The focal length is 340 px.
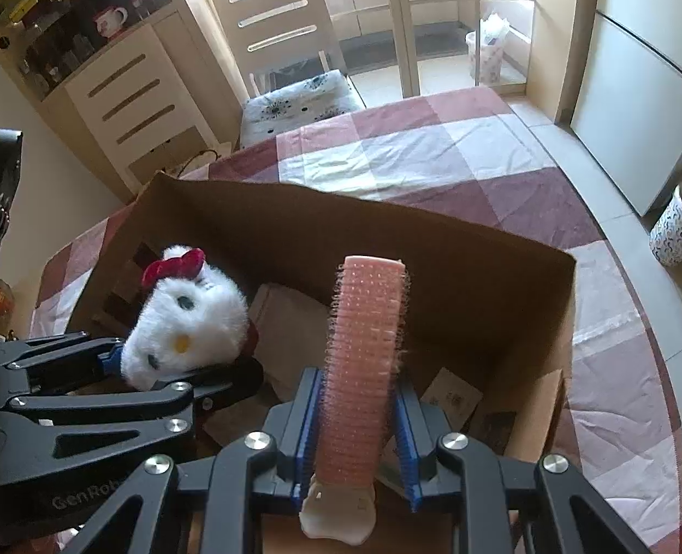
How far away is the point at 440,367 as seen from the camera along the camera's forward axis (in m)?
0.237

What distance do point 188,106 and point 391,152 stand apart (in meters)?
0.860

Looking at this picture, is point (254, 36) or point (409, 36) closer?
point (254, 36)

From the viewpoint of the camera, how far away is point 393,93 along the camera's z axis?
4.865 ft

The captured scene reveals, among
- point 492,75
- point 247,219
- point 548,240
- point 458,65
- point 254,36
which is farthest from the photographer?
point 458,65

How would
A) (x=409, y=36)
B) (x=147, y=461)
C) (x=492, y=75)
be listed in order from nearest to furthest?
1. (x=147, y=461)
2. (x=409, y=36)
3. (x=492, y=75)

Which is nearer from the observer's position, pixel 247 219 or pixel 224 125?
pixel 247 219

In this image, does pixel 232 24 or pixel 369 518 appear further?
pixel 232 24

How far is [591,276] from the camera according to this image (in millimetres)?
250

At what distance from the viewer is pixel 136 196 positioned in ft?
3.495

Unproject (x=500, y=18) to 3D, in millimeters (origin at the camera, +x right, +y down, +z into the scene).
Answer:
(811, -1360, 1210)

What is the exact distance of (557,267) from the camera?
10.5 centimetres

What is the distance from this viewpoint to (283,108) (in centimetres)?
98.9

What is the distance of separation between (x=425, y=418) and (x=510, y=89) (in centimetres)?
193.7

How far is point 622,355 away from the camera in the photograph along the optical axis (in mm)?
211

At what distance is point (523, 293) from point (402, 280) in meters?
0.061

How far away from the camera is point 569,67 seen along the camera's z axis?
993mm

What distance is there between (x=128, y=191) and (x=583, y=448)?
5.018 ft

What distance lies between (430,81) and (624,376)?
177.6cm

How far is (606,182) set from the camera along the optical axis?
1.082m

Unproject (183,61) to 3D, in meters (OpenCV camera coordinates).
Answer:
(-0.498, -0.678, 0.809)

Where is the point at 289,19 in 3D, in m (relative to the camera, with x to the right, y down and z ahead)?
(-0.184, -0.871, 0.879)

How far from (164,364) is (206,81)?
1.096m
